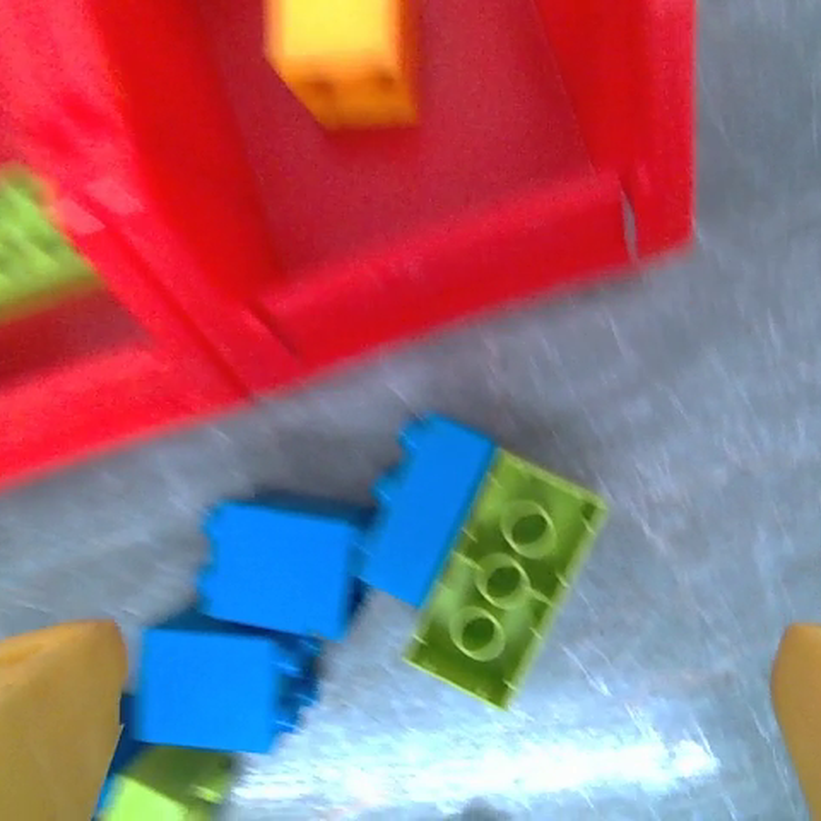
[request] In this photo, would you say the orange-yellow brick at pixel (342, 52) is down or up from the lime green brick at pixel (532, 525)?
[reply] up
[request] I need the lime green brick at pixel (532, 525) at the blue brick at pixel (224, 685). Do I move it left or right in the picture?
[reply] left
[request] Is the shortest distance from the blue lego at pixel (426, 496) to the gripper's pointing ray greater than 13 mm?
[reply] Yes.
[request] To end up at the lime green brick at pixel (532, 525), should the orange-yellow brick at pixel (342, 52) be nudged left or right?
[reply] right
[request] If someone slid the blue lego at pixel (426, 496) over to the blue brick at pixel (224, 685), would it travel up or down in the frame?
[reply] down
